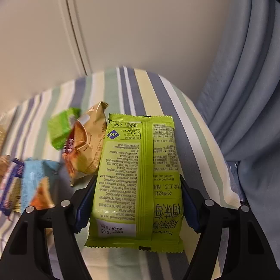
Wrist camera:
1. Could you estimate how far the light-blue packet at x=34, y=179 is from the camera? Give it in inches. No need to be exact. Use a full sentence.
From where the picture was taken, the light-blue packet at x=34, y=179 is about 5 in away.
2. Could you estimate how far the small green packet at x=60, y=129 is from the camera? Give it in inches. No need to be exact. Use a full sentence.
The camera's distance to the small green packet at x=60, y=129 comes out to 8 in.
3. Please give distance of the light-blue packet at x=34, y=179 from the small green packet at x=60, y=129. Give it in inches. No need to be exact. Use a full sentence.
Measured point to point, the light-blue packet at x=34, y=179 and the small green packet at x=60, y=129 are 4 in apart.
